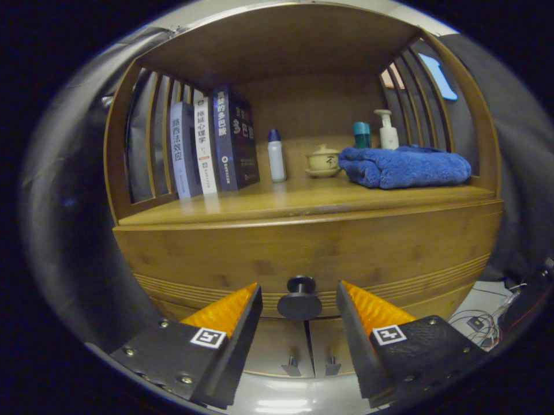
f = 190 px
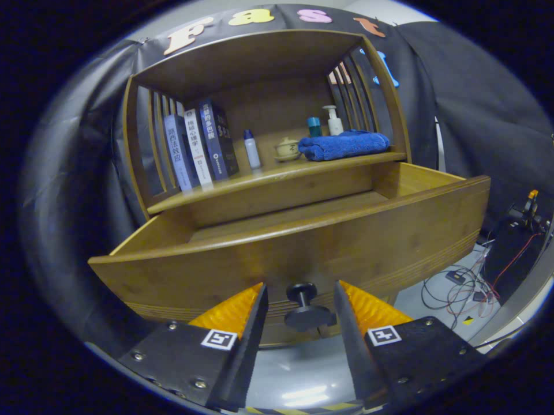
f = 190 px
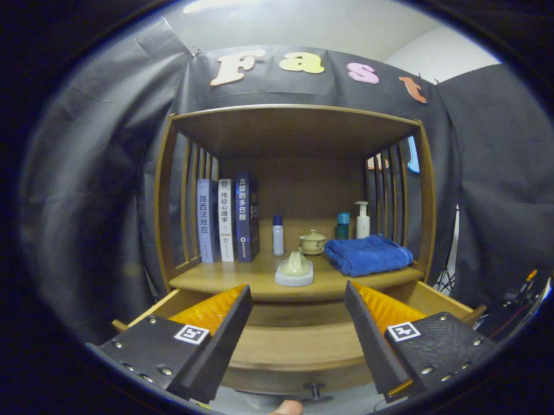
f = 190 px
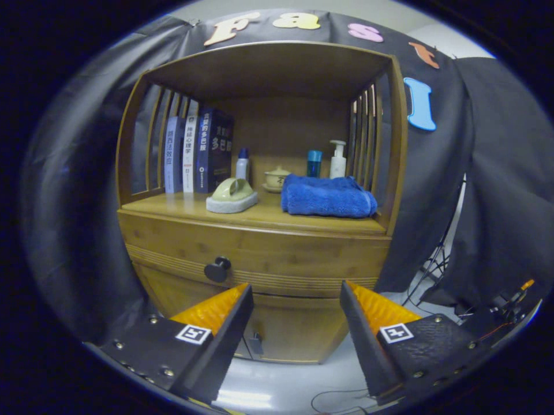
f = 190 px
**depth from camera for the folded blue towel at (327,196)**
316 mm.

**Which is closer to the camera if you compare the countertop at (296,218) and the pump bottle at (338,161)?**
The countertop.

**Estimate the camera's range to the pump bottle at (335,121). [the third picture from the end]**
523 mm.

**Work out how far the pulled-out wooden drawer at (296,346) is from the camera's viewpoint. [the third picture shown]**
249 mm.

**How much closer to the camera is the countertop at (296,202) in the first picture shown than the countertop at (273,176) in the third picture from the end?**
129 mm.

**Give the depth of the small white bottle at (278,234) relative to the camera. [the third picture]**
555 mm.

